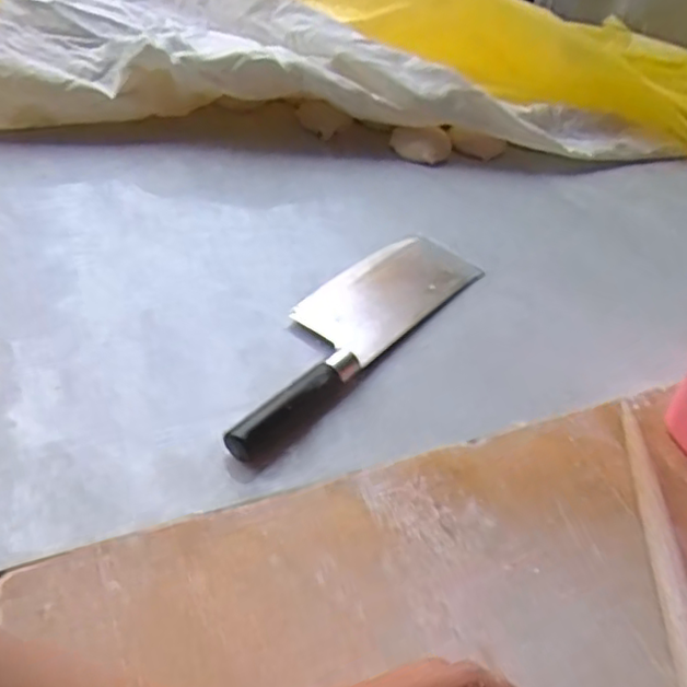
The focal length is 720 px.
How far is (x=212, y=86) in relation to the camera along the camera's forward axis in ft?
2.400

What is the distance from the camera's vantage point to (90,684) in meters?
0.293

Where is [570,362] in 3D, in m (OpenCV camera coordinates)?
(0.180, 0.015, 0.574)

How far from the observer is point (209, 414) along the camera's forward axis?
0.501 m

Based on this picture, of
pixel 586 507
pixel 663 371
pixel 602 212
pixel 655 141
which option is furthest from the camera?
pixel 655 141

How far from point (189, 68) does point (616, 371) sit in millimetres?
489

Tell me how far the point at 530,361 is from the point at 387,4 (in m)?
0.472

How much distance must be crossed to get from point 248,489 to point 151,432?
0.079 meters

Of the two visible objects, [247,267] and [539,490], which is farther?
[247,267]

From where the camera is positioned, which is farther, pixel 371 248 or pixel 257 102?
pixel 257 102

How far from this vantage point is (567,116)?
2.630ft

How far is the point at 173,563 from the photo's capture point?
0.414 m

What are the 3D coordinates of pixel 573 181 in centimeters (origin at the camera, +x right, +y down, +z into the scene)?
(24.6, -17.4, 77.2)

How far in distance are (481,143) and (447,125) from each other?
0.137 feet

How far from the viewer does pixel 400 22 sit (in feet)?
2.662

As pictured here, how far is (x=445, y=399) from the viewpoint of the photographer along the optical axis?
528 mm

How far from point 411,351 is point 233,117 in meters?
0.372

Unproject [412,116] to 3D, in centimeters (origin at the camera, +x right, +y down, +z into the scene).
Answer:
(7.3, -23.8, 75.8)

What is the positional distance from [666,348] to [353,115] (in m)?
0.395

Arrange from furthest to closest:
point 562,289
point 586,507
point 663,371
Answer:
point 562,289 → point 663,371 → point 586,507

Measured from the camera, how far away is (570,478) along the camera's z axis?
0.488m

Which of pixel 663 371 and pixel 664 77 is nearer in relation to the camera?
pixel 663 371

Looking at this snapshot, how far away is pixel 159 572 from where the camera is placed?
0.409m
